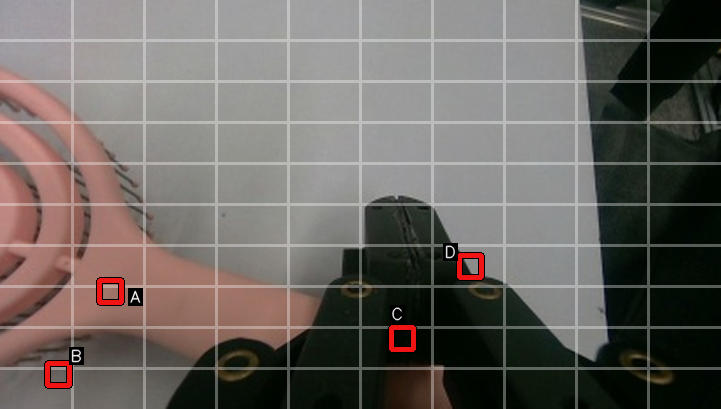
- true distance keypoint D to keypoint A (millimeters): 105
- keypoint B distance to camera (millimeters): 104
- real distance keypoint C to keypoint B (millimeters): 97
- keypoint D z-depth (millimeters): 130
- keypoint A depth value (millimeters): 90
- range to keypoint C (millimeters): 77
